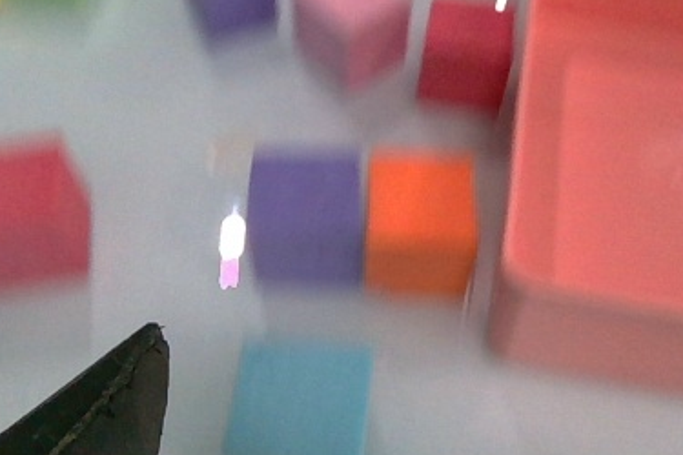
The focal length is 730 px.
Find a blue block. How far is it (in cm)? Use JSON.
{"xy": [295, 435], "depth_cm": 31.4}
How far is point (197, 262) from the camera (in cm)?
43.8
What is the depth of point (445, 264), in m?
0.398
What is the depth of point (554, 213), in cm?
47.4
